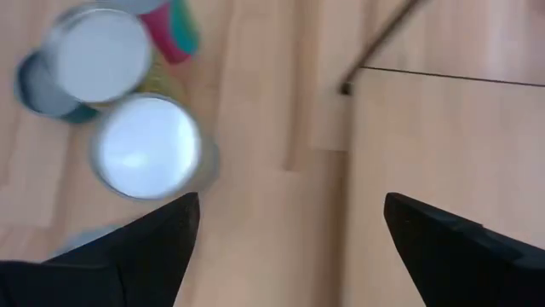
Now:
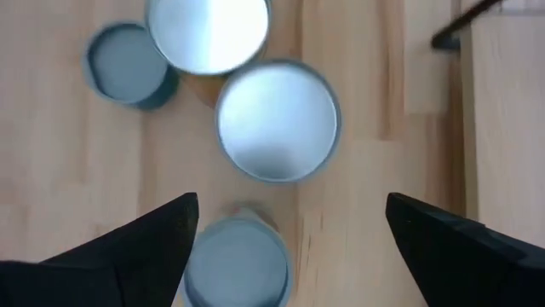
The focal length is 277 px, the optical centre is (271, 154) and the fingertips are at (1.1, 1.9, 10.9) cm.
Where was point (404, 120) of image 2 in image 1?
[309, 154]
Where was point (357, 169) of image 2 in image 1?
[260, 194]
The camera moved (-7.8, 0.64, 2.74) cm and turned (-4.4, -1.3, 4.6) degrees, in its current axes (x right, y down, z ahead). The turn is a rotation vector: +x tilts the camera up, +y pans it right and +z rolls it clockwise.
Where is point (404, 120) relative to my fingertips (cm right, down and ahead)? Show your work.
Same point in image 1: (309, 154)
Lens distortion: small
Without the rotation = (309, 154) rotated by (4.4, 1.3, -4.6) degrees = (315, 129)
Parallax in x = 315 - 404 = -89 px
Pixels from centre = 315 - 271 = 44 px
Depth = (focal length * move right - pixels from centre * move ahead) / parallax = (277 * (-7.8) - 44 * 2.74) / (-89) = (-2160.6 - 120.56) / (-89) = -2281.16 / (-89) = 25.6 cm
Right of the camera: about 12.5 cm
Down from the camera: about -3.2 cm
Offset = (right, down, depth) - fingertips = (12.5, -3.2, 25.6) - (1.1, 1.9, 10.9) = (11.4, -5.1, 14.7) cm
Would the fingertips close on that exact spot? no
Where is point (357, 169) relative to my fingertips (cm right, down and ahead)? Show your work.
Same point in image 1: (260, 194)
Lens distortion: small
Without the rotation = (260, 194) rotated by (4.4, 1.3, -4.6) degrees = (269, 173)
Parallax in x = 269 - 357 = -88 px
Pixels from centre = 269 - 271 = -2 px
Depth = (focal length * move right - pixels from centre * move ahead) / parallax = (277 * (-7.8) - (-2) * 2.74) / (-88) = (-2160.6 - (-5.48)) / (-88) = -2155.12 / (-88) = 24.5 cm
Right of the camera = (x - centre x) * depth / focal length = (357 - 271) * 24.5 / 277 = 7.6 cm
Down from the camera = (y - centre y) * depth / focal length = (169 - 154) * 24.5 / 277 = 1.3 cm
Offset = (right, down, depth) - fingertips = (7.6, 1.3, 24.5) - (1.1, 1.9, 10.9) = (6.5, -0.6, 13.6) cm
Would the fingertips close on that exact spot? no
